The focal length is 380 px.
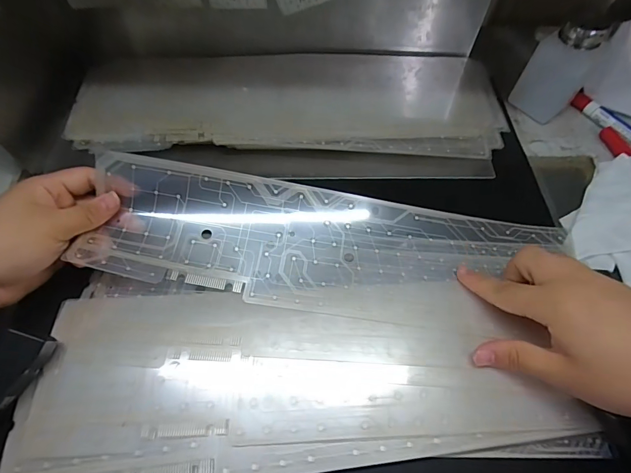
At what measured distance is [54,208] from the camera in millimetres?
298

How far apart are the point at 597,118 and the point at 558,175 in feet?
0.332

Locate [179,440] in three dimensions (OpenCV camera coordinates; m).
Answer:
(-0.093, 0.140, 0.258)

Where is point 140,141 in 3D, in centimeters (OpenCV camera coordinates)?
(-17.8, -9.6, 38.3)

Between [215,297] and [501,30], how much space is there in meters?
0.520

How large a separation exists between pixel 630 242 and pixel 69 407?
46.9cm

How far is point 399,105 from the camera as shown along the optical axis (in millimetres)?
407

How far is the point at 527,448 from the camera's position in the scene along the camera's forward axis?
264 millimetres

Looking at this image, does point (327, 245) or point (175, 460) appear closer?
point (175, 460)

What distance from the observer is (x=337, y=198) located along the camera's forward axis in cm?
34.0

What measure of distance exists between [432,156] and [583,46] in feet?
0.589

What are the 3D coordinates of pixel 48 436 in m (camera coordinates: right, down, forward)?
(-0.182, 0.137, 0.258)

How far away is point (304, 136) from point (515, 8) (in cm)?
41.1

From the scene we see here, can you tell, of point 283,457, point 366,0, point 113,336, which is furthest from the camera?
point 366,0

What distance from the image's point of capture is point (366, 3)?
1.318ft

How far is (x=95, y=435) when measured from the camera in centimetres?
25.8

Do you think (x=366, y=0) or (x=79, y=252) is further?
(x=366, y=0)

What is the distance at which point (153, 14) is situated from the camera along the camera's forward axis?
0.416 m

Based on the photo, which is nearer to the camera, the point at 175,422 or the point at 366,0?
the point at 175,422

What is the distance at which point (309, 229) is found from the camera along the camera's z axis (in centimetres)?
33.3

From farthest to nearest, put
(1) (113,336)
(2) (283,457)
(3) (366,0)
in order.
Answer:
(3) (366,0)
(1) (113,336)
(2) (283,457)

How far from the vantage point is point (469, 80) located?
43.0cm

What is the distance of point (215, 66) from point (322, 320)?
1.088 feet
